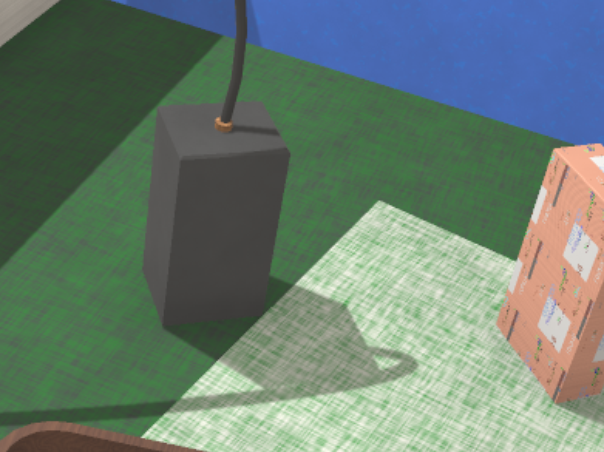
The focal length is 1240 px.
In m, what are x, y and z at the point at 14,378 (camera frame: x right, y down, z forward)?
(-0.203, 0.108, 0.872)

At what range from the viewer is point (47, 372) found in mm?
882

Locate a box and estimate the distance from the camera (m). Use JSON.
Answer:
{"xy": [581, 270], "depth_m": 0.885}

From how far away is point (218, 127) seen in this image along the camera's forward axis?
2.883 ft

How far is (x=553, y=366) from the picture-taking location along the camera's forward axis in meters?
0.931

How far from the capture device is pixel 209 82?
123.8 centimetres

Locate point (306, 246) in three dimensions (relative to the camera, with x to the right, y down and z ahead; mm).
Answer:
(4, 17, 1048)

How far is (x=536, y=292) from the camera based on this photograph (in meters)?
0.940

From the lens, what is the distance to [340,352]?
945mm

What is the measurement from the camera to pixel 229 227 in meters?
0.898

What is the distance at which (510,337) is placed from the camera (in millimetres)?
981
